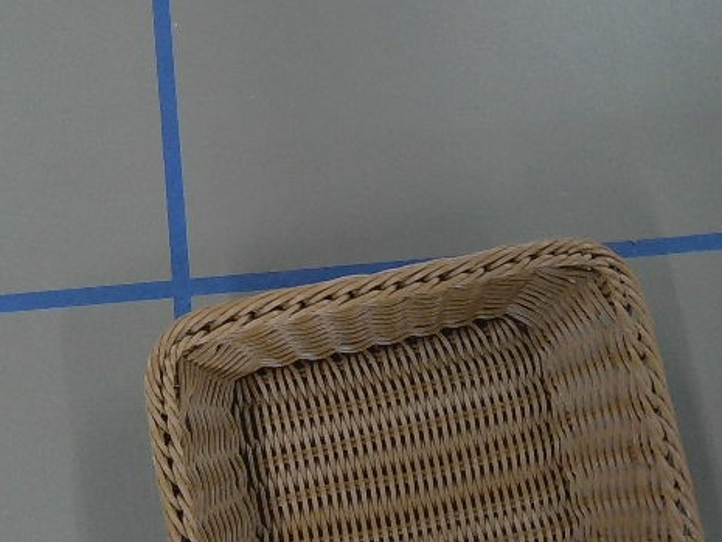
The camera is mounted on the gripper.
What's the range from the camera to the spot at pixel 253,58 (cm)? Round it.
44 centimetres
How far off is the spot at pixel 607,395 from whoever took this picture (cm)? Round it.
38 centimetres
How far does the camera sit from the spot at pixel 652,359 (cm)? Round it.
36 centimetres
